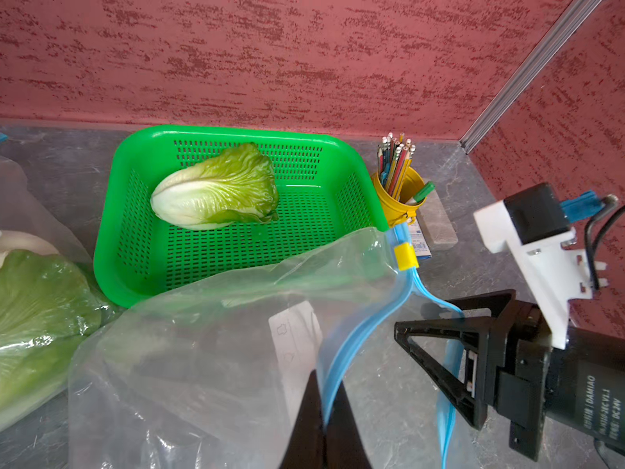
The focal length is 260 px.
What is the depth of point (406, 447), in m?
0.360
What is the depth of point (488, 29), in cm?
55.1
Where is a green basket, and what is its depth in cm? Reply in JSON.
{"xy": [236, 131], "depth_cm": 42.6}
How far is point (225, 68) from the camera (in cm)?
48.2
